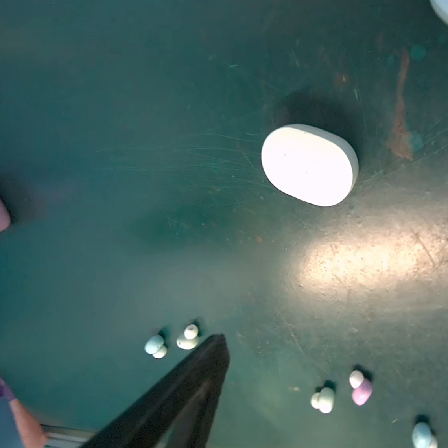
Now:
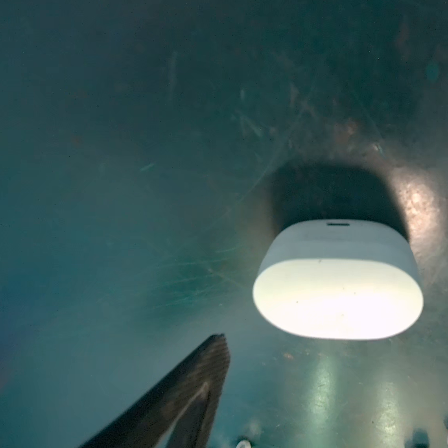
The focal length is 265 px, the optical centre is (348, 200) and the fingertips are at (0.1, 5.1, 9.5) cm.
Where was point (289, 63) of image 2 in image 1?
[324, 34]
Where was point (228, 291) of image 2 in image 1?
[242, 166]
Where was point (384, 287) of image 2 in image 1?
[334, 159]
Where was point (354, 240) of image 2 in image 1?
[326, 133]
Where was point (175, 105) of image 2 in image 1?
[262, 36]
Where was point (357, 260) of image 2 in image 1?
[324, 138]
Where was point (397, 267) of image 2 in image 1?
[344, 151]
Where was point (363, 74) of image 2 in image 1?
[357, 51]
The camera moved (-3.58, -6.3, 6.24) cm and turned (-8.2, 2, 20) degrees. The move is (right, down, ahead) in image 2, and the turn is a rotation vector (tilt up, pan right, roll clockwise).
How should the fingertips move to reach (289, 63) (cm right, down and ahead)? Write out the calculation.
Match in image 1: (324, 34)
Lens distortion: small, but non-square pixels can throw off triangulation
Depth ≈ 7.7 cm
Right of the camera ≈ -1.7 cm
Down from the camera ≈ -3.7 cm
Offset = (right, down, depth) − fingertips = (-1.7, -3.7, 7.7) − (0.1, 5.1, 9.5) = (-1.8, -8.8, -1.8) cm
Would closing now pinch that exact spot? no
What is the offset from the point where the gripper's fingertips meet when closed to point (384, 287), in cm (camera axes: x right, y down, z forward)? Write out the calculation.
Match in image 1: (334, 159)
Lens distortion: small
Without the rotation = (334, 159) rotated by (8.2, -2, -20) degrees = (304, 129)
Disparity in y = 129 − 287 = -158 px
Pixels from centre = 129 − 200 = -71 px
Depth = (focal length × move down − pixels from centre × move ahead) / disparity = (265 × (-6.3) − (-71) × 6.24) / (-158) = (-1669.5 − (-443.04)) / (-158) = -1226.46 / (-158) = 7.8 cm
Right of the camera ≈ 1.1 cm
Down from the camera ≈ 2.4 cm
Offset = (right, down, depth) − fingertips = (1.1, 2.4, 7.8) − (0.1, 5.1, 9.5) = (1.0, -2.7, -1.7) cm
Would closing now pinch that exact spot? no
